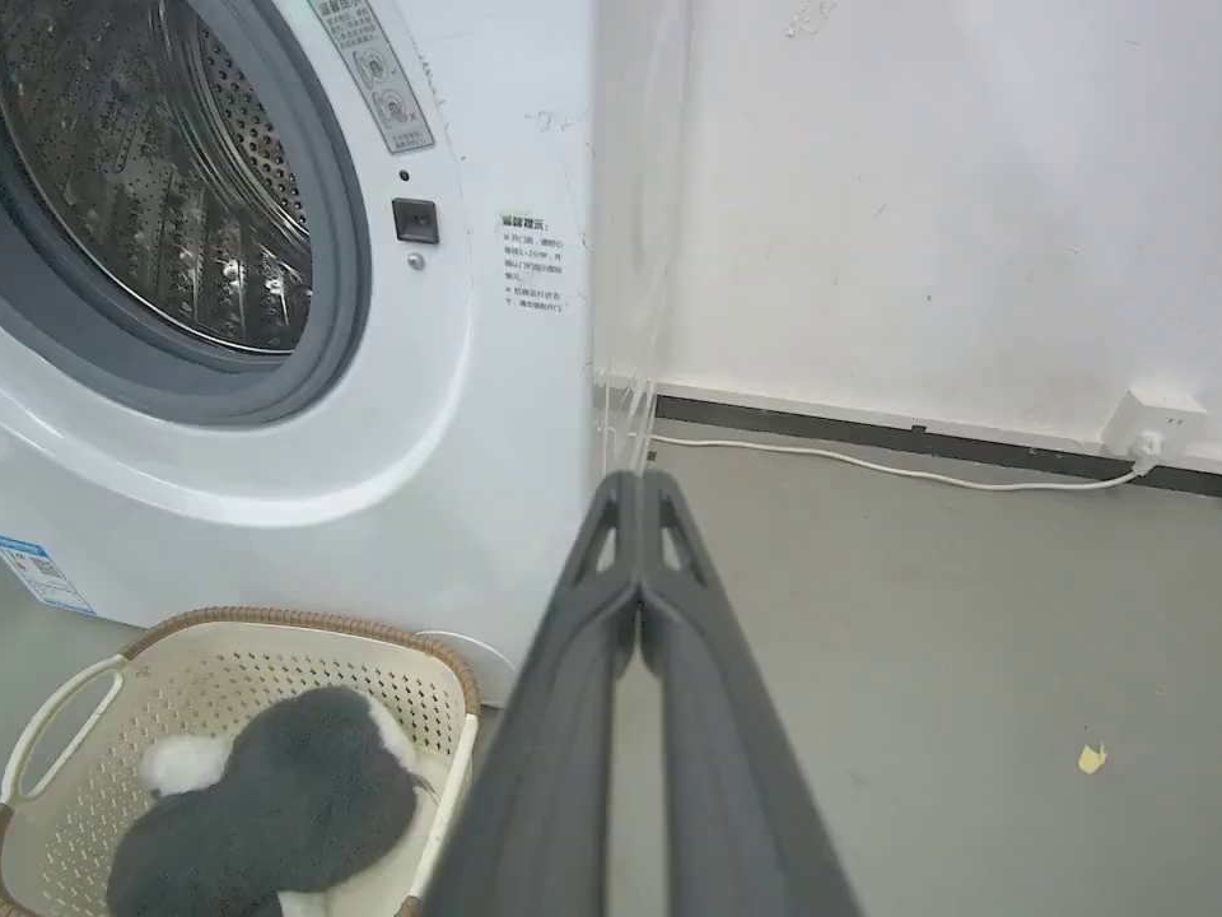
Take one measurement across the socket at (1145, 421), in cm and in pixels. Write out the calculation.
Actual size: about 11.3 cm
Endpoints: (1112, 417), (1200, 428)
Apparent size = sqrt((1200 - 1112)^2 + (428 - 417)^2) = 89 px
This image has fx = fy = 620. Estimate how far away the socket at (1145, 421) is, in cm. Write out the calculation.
Distance from the camera = focal length * actual size / apparent size = 620 * 11.3 / 89 = 78.7 cm
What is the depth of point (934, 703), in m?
0.638
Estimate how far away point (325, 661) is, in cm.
53.0
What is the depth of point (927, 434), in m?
0.906
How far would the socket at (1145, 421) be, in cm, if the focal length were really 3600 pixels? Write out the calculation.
Distance from the camera = focal length * actual size / apparent size = 3600 * 11.3 / 89 = 457.1 cm
